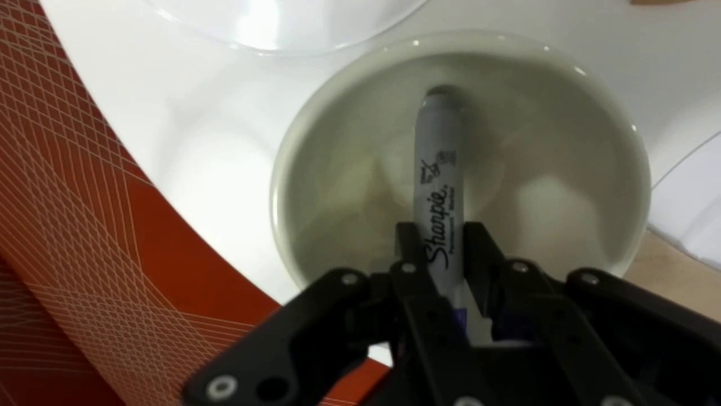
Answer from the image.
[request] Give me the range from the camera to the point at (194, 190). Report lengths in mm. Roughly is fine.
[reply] 217 mm
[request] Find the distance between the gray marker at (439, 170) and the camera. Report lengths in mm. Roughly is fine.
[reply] 159 mm
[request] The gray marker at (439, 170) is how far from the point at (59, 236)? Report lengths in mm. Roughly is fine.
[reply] 606 mm
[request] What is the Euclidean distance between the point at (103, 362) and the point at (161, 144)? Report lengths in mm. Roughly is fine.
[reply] 642 mm
